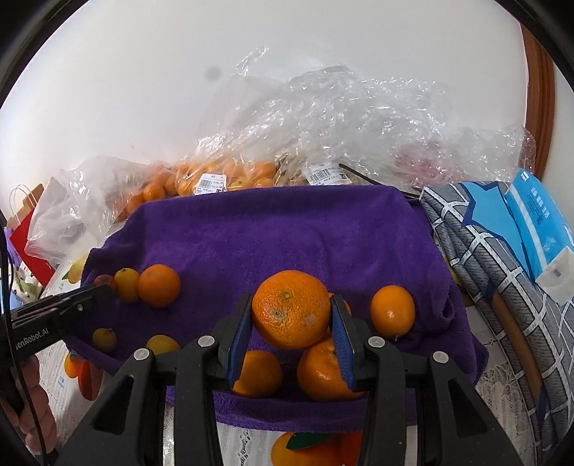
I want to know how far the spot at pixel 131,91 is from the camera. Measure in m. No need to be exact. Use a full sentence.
Relative to the camera, the spot at pixel 131,91 sits at a depth of 0.27 m.
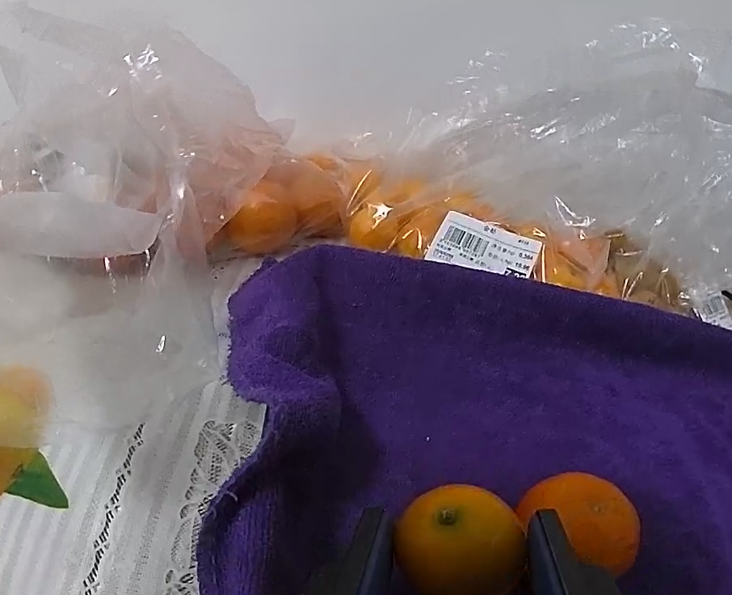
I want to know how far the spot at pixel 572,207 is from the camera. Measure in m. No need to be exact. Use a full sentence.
Relative to the camera, the spot at pixel 572,207 sits at a depth of 0.31 m.
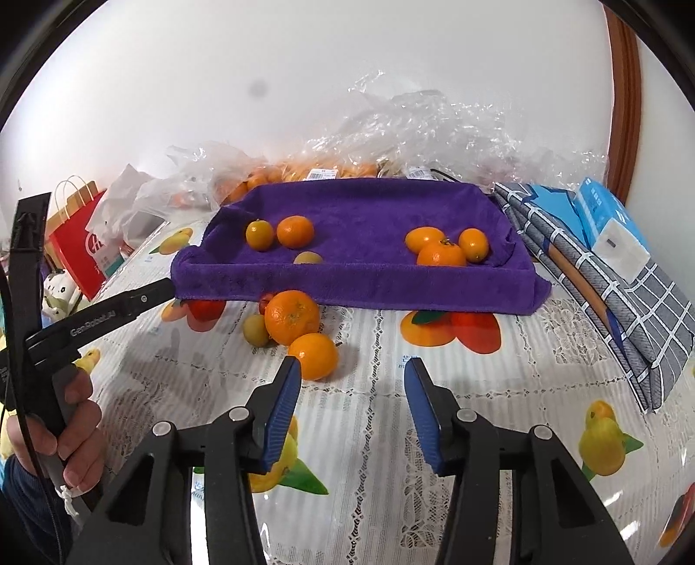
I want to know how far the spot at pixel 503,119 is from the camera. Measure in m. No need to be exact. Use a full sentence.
Relative to the camera, the spot at pixel 503,119 sits at a depth of 0.35 m.
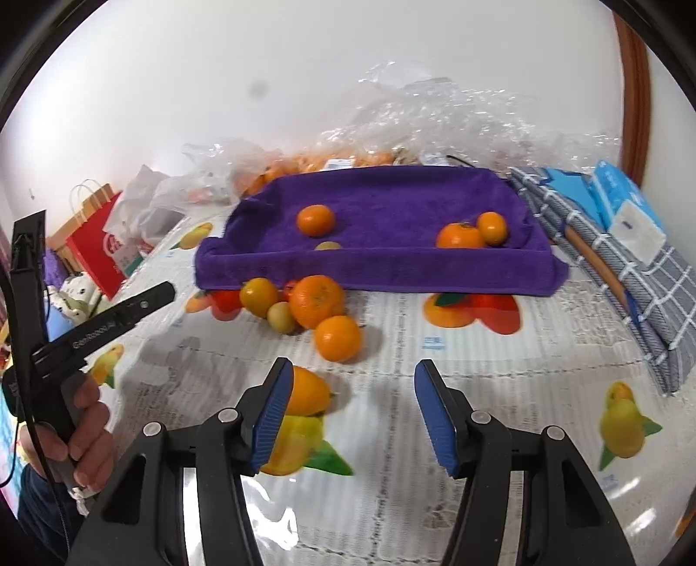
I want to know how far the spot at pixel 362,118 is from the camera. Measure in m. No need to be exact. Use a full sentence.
Relative to the camera, the spot at pixel 362,118 sits at a depth of 0.42 m.
